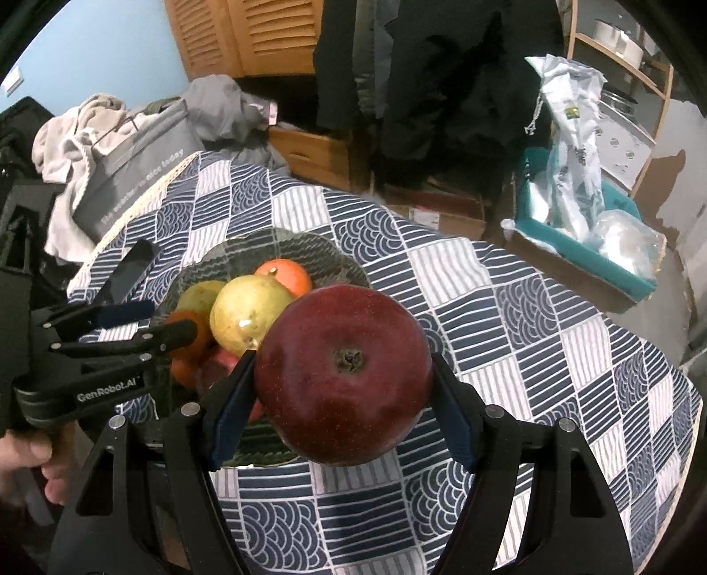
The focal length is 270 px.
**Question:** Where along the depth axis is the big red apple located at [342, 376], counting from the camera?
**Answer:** 78 millimeters.

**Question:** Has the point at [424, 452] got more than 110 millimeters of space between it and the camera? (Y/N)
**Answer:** Y.

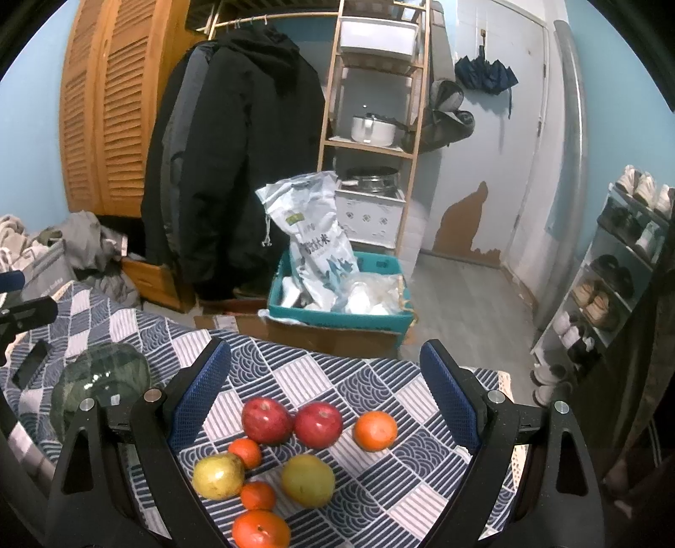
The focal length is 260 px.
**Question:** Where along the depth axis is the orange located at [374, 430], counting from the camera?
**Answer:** 306 millimeters.

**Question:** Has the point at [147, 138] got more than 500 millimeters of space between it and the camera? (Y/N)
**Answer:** Y.

